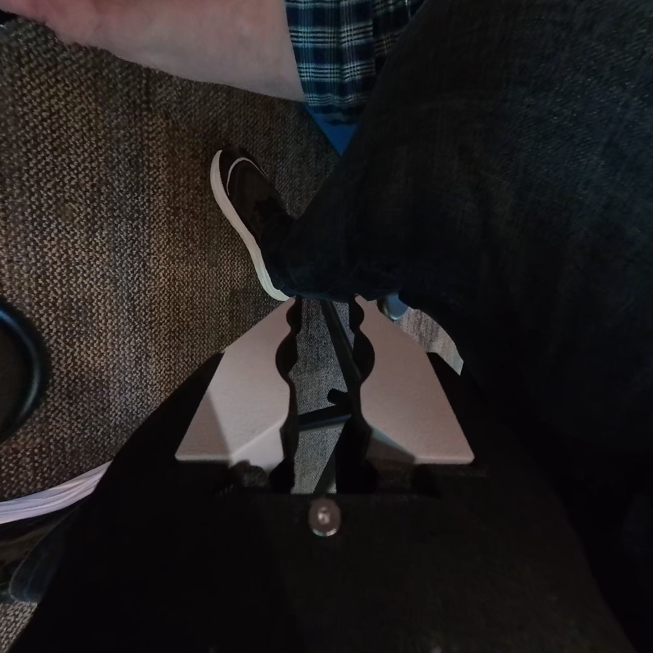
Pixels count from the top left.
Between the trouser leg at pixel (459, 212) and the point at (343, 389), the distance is 33 inches.
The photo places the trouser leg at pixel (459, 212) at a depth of 6 inches.
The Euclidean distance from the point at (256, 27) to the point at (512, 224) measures 9 inches.
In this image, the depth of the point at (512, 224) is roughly 5 inches.
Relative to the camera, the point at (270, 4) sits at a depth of 8 inches.
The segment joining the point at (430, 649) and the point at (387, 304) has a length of 40 inches.
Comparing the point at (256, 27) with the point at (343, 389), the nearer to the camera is the point at (256, 27).
